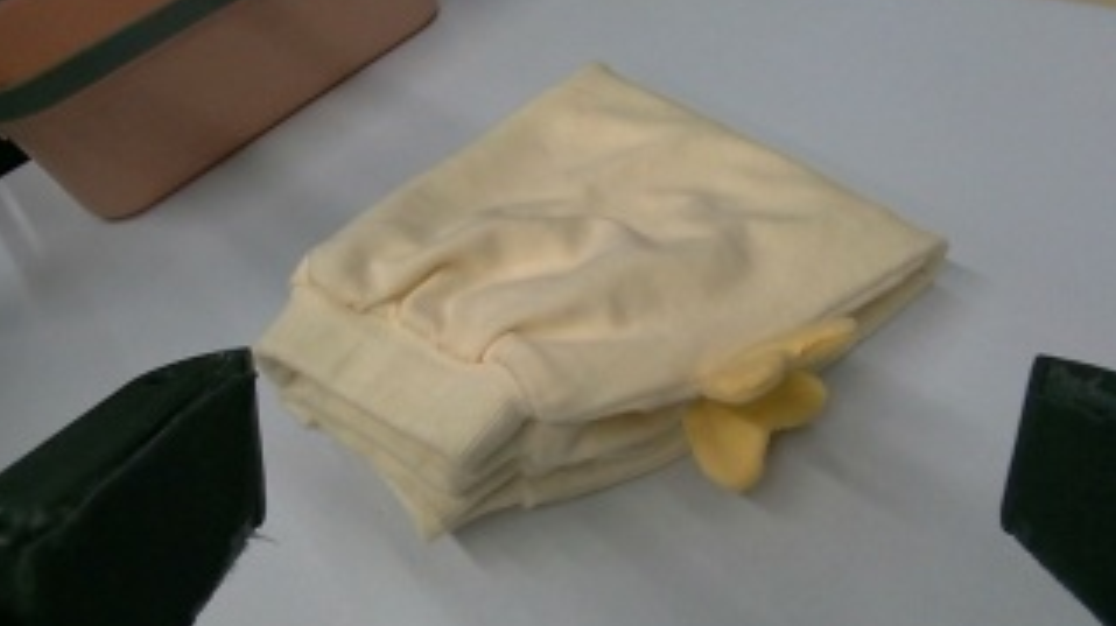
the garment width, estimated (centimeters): 18.5
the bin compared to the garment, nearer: garment
